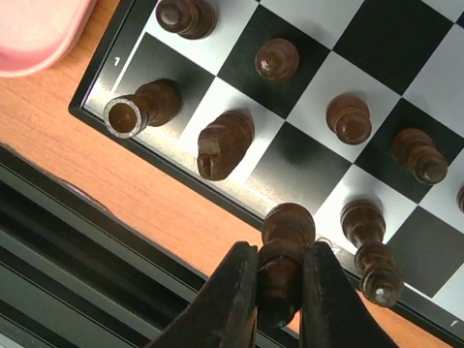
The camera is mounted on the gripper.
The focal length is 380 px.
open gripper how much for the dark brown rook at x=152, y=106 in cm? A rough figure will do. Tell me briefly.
The dark brown rook at x=152, y=106 has a width of 1cm.

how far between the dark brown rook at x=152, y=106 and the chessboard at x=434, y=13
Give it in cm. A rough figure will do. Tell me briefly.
As the crow flies, the dark brown rook at x=152, y=106 to the chessboard at x=434, y=13 is 11cm.

